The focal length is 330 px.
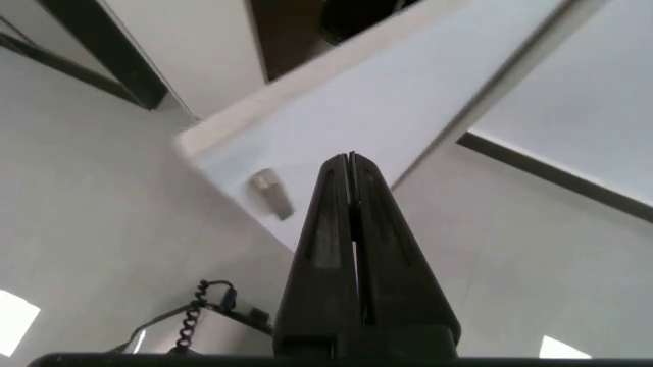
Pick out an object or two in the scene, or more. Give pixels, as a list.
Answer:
- door handle (267, 189)
- open door (409, 92)
- coiled cable (197, 303)

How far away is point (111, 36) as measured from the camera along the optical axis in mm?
757
